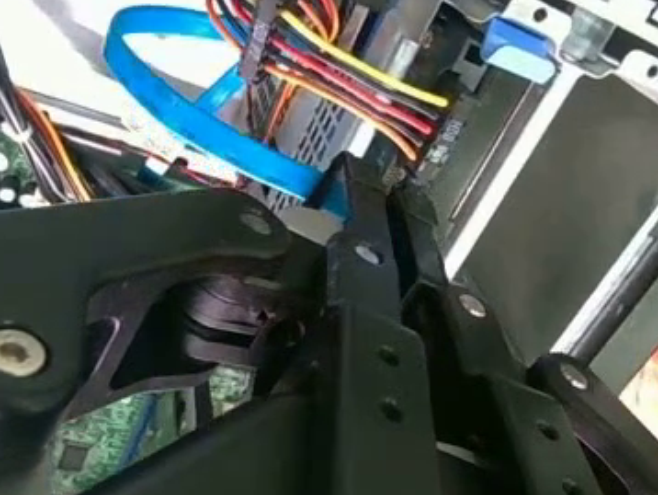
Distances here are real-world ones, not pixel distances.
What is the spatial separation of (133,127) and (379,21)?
109 millimetres

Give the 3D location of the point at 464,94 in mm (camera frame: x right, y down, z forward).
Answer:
(31, -35, 170)

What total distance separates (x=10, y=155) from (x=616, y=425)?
273 mm

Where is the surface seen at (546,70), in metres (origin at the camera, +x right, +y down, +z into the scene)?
(0.050, -0.041, 0.169)

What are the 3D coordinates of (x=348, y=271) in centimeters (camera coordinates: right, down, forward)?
(0.3, 0.4, 11.0)

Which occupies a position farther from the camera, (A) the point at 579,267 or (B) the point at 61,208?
(A) the point at 579,267

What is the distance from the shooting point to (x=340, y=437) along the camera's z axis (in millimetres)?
74

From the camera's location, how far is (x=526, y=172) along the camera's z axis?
0.933 feet

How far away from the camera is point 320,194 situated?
154mm

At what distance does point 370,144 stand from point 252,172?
4.3 cm

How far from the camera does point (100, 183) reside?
0.268m

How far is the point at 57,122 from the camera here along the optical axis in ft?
1.041

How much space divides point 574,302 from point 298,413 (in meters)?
0.153

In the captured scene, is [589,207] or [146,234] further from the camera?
[589,207]

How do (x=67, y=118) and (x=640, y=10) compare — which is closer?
(x=640, y=10)

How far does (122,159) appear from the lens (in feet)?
0.908

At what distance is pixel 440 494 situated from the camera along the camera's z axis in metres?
0.073

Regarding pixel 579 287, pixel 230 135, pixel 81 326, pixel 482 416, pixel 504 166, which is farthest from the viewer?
pixel 579 287

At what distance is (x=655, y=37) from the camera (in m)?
0.164

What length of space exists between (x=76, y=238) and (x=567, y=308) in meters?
0.172

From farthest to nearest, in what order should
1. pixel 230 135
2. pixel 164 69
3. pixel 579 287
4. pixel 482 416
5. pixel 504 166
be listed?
pixel 164 69 > pixel 579 287 > pixel 504 166 > pixel 230 135 > pixel 482 416

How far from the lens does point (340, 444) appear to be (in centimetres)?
7.3
